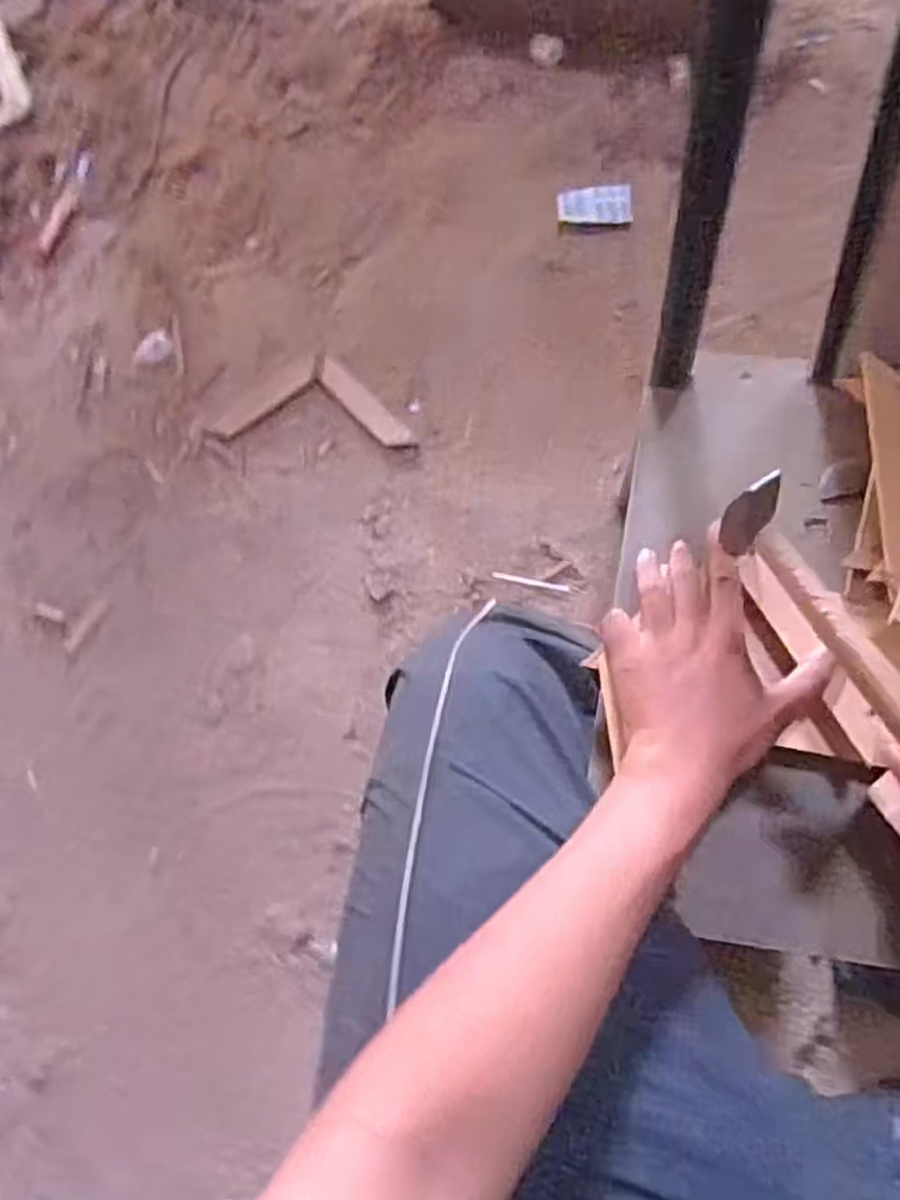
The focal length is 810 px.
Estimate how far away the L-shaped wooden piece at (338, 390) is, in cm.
111.9
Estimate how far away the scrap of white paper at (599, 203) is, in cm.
115.4
